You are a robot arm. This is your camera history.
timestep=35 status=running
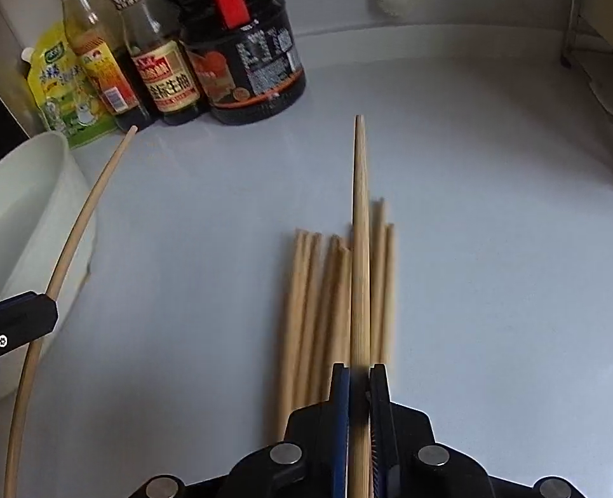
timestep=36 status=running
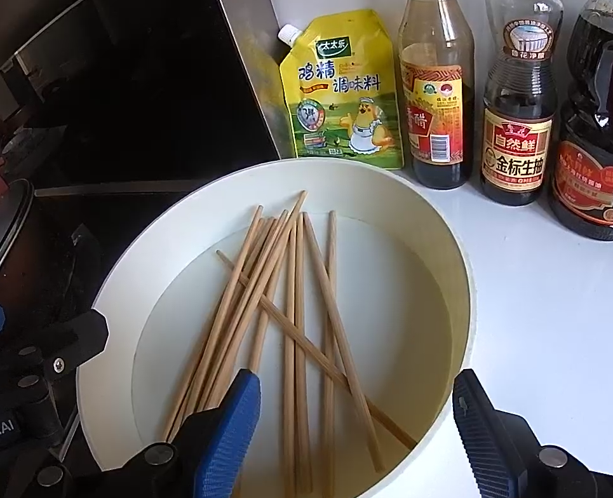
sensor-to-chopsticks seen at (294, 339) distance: 27 cm.
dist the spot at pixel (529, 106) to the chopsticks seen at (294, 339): 26 cm.
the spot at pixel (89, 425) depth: 22 cm.
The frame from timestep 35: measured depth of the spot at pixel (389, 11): 34 cm.
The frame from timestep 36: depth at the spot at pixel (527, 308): 27 cm.
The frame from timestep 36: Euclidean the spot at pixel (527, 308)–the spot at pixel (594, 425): 11 cm.
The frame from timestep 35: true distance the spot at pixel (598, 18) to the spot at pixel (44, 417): 58 cm.
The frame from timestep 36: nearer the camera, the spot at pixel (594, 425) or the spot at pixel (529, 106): The spot at pixel (594, 425).
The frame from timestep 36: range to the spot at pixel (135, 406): 28 cm.
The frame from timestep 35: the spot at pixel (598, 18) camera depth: 24 cm.
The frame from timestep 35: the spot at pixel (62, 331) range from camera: 28 cm.
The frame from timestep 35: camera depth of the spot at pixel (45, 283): 25 cm.
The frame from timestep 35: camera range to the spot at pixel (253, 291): 25 cm.
